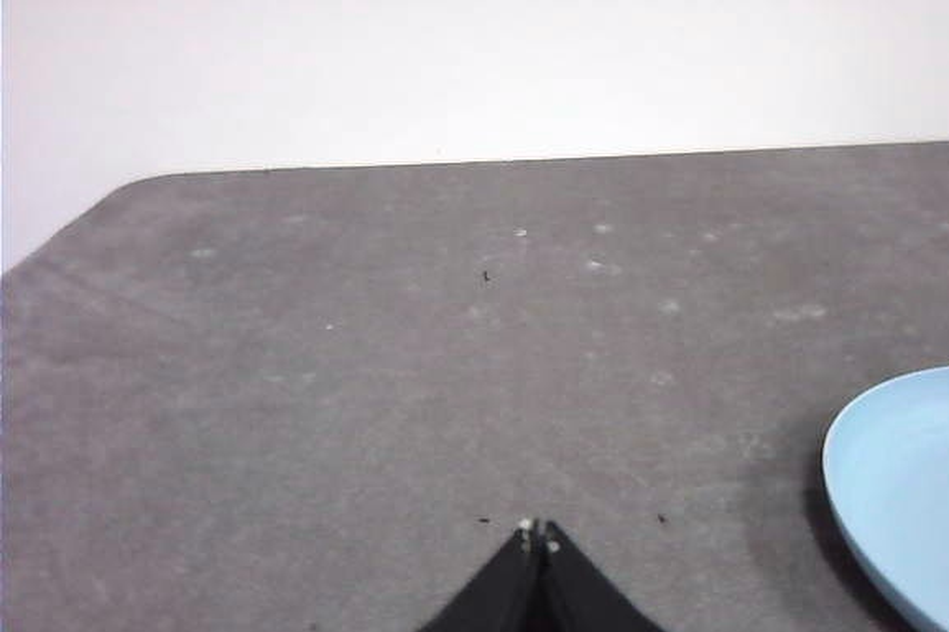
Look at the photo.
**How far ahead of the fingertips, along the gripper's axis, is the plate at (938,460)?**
190 millimetres.

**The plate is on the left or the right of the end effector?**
Right.

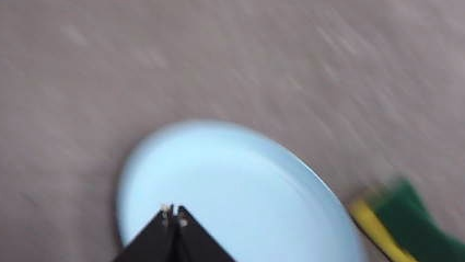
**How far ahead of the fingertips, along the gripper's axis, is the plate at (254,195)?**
267 millimetres.

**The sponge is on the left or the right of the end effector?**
Right.

